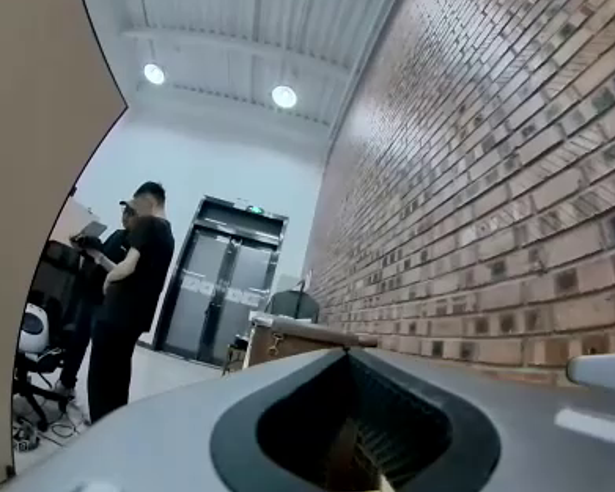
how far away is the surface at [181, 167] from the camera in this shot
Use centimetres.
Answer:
485.0 centimetres or so.
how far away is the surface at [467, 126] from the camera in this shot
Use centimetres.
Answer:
62.5 centimetres or so.
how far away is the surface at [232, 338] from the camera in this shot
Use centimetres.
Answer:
420.6 centimetres or so.
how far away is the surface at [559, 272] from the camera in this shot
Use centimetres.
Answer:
28.5 centimetres or so.
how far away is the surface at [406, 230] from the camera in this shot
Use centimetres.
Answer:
92.6 centimetres or so.
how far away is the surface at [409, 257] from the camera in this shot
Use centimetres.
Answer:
85.7 centimetres or so.
